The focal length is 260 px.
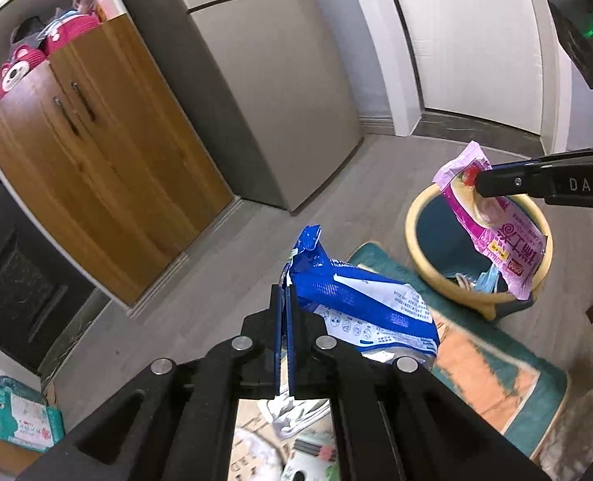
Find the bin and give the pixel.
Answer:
(419, 246)

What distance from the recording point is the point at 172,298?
2.783 ft

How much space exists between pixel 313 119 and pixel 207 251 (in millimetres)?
632

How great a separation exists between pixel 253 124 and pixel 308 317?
68.6cm

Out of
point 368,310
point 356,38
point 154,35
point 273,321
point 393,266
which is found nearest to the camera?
point 273,321

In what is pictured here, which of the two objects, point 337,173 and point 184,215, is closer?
point 184,215

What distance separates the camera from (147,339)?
0.747m

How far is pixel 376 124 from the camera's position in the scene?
109.5 cm

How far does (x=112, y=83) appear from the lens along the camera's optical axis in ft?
1.641

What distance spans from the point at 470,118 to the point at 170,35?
4.510ft

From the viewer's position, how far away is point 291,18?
619 mm

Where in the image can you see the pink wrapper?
(494, 226)

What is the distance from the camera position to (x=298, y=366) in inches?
2.93

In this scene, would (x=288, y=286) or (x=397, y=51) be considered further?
(x=397, y=51)

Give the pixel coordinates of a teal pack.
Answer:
(25,414)

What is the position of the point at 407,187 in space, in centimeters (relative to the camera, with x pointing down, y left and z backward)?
(-18.3, -38.9, -82.4)

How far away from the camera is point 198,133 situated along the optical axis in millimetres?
850

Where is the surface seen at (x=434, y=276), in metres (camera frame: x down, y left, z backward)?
(0.048, -0.183, -0.301)

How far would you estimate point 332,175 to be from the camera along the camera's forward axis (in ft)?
3.336

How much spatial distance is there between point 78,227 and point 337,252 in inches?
31.49
